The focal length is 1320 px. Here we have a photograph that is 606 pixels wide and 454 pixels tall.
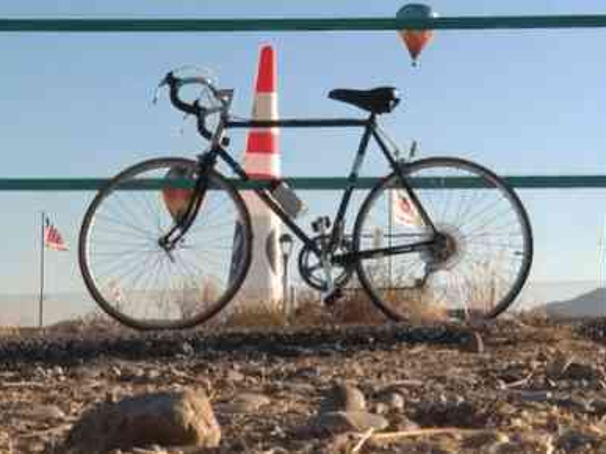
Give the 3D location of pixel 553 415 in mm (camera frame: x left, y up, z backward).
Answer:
(-514, -387, -2702)

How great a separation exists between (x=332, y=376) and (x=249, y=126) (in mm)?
2185

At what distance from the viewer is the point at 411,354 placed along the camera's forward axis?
15.2 ft

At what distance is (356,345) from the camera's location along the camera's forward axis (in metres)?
4.92

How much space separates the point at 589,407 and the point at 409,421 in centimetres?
50

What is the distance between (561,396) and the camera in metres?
3.15

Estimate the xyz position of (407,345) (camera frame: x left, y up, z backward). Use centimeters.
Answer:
(-39, -44, -489)

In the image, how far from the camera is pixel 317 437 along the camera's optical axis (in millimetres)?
2490

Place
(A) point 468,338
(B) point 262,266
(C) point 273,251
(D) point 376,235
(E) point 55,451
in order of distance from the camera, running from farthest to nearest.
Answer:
(B) point 262,266 → (C) point 273,251 → (D) point 376,235 → (A) point 468,338 → (E) point 55,451

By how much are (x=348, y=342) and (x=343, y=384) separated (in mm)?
1816

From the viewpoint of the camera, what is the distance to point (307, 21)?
6556 mm

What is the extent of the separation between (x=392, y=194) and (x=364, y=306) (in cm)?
89

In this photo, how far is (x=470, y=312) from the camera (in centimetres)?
605

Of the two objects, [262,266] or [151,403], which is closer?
[151,403]

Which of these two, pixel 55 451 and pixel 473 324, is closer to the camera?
pixel 55 451

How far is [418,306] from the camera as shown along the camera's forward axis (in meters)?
5.93

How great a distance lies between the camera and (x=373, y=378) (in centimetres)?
392

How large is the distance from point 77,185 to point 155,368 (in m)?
1.93

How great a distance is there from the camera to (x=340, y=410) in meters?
2.79

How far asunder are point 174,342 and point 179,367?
0.49m

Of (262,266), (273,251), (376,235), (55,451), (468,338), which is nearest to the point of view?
(55,451)

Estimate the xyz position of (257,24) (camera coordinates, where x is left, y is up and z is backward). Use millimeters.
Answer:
(224, 1001, -6534)

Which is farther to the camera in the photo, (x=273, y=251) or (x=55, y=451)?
(x=273, y=251)
